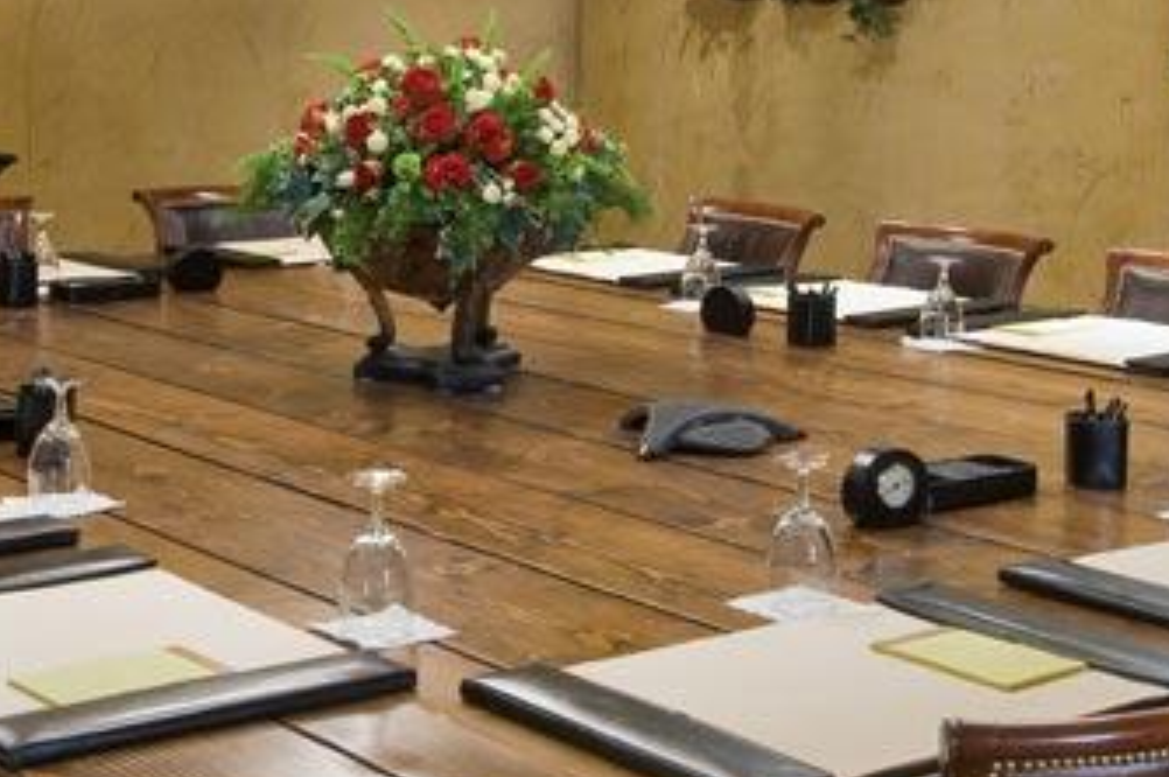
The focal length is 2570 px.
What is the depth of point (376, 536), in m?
2.645
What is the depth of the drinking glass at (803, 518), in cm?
278.9
